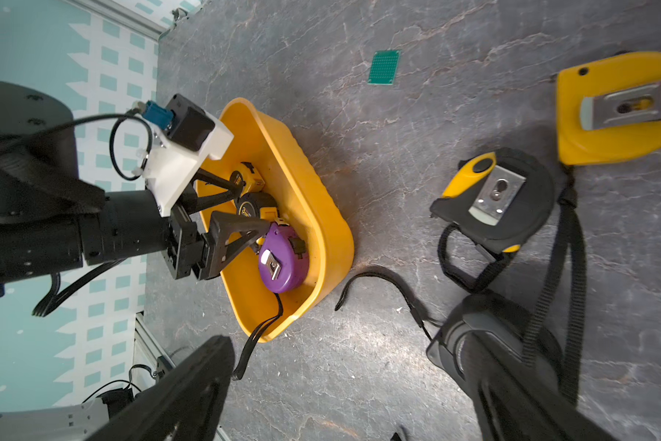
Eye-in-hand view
Operator: Depth estimate for the green chip, please. I need it in cm. Reply in plain English.
Robot: 24.8 cm from the camera.
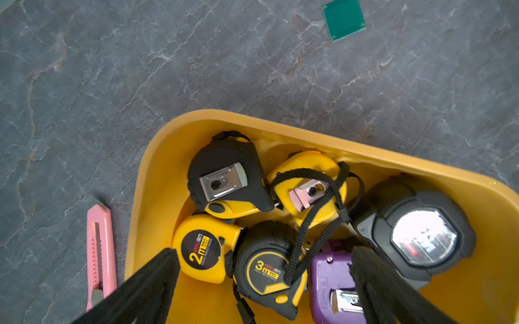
Operator: Depth estimate for the small green square, please. I need it in cm. Reply in plain English.
Robot: 15.3 cm from the camera.
